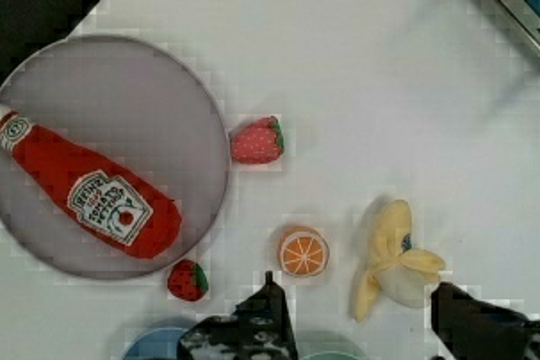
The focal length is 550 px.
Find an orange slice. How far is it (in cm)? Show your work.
Pixel: (307, 262)
Edge pixels: (278, 252), (328, 252)
Span in pixels = 328 − 278 = 50 px
True span ≈ 5.0 cm
Distance = focal length × true span ÷ span in pixels = 550 × 5.0 ÷ 50 = 55.0 cm
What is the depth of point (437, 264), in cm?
54.1
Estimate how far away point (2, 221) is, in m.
0.554
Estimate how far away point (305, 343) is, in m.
0.556
